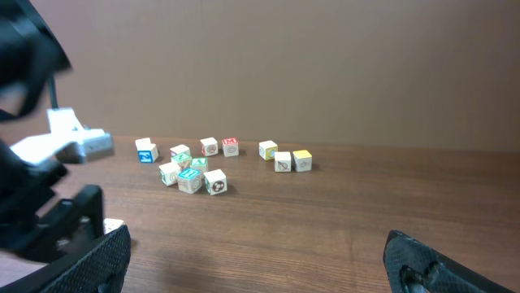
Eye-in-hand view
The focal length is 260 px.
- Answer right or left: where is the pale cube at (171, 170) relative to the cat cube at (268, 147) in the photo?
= left
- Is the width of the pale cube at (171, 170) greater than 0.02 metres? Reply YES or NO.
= YES
